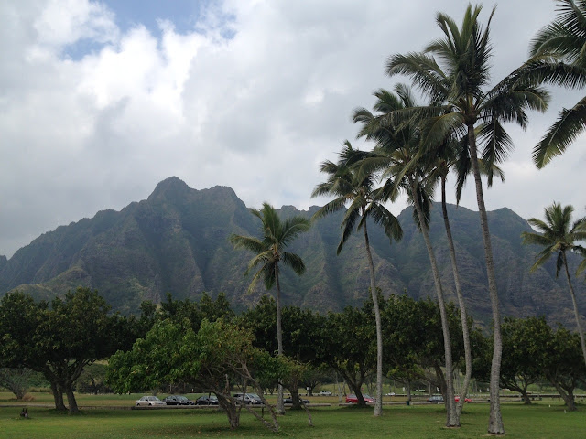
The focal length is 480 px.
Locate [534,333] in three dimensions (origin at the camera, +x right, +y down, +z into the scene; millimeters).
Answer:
(20967, 9906, 41562)

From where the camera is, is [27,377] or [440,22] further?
[27,377]

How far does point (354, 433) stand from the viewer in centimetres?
2166

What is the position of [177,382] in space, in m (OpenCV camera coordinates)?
(-5.75, 8.11, 23.73)

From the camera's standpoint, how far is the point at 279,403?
35531 mm

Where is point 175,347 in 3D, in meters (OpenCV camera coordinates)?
(-5.59, 6.12, 22.73)

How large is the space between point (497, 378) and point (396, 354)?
832 inches

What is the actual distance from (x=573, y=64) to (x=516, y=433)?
50.1 feet

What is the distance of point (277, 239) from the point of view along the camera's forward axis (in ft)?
118

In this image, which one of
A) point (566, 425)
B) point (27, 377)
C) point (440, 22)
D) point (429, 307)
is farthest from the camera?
point (27, 377)

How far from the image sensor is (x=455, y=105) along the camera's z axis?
20.4 meters

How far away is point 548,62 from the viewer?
55.9ft

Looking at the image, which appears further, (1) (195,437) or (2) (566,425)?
(2) (566,425)

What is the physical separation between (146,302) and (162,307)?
231 cm

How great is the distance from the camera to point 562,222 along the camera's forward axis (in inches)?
1494

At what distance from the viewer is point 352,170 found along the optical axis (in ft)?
102

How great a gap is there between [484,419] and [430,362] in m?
7.33

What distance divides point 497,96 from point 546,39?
3894 mm

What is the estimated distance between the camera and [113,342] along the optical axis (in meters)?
40.2

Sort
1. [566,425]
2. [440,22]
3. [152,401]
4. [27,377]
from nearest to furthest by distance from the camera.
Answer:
[440,22] → [566,425] → [152,401] → [27,377]

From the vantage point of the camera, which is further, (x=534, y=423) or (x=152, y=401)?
(x=152, y=401)

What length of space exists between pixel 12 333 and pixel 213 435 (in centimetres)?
2449

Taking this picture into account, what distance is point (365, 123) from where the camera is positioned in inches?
1136
